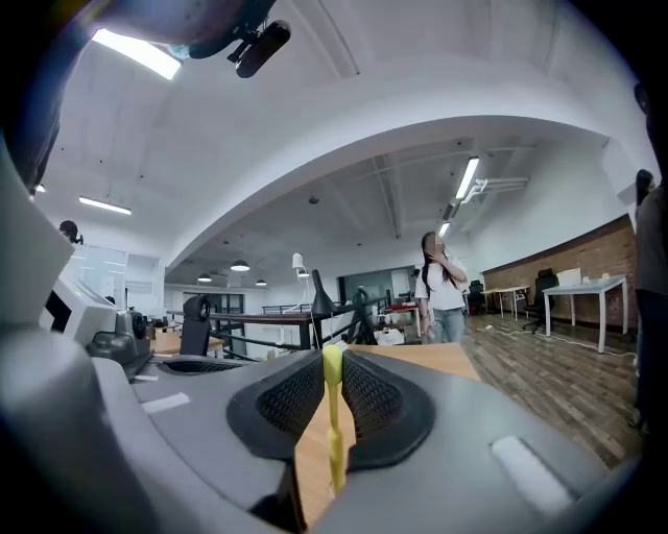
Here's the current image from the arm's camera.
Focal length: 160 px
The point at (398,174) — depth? Roughly 2.80 m.
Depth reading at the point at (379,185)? The depth is 3.11 m.
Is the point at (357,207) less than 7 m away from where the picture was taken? Yes.
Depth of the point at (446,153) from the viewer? About 1.99 m.
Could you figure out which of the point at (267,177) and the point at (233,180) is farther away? It would be the point at (233,180).
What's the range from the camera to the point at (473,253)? Approximately 4.45 m.
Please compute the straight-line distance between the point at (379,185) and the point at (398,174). Around 0.46 m.
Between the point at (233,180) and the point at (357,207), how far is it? My estimate is 2.97 m.
